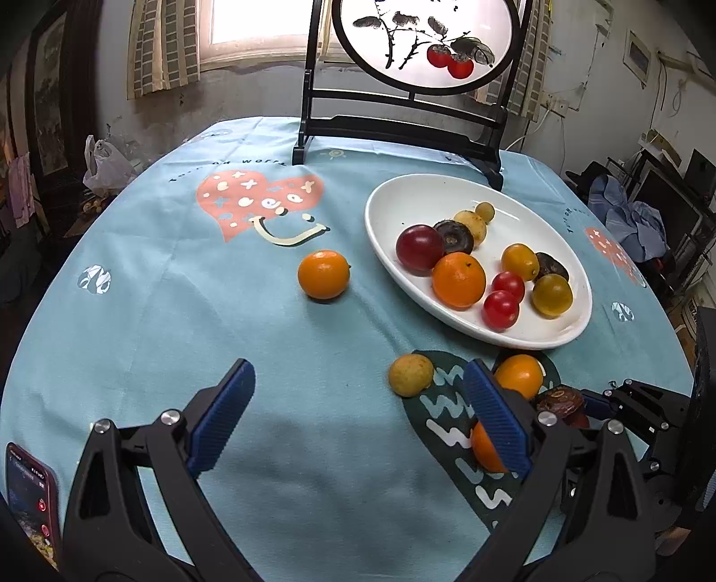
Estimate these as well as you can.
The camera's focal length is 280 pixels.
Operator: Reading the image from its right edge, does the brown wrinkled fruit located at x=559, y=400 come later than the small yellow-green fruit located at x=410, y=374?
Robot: no
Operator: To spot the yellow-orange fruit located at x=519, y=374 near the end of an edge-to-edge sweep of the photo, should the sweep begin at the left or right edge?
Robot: left
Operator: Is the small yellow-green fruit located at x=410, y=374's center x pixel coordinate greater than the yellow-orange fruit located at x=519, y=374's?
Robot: no
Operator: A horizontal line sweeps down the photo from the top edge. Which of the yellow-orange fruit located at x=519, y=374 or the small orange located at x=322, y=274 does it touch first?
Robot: the small orange
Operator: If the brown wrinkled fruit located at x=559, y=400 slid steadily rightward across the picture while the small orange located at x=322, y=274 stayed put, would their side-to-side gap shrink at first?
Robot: no
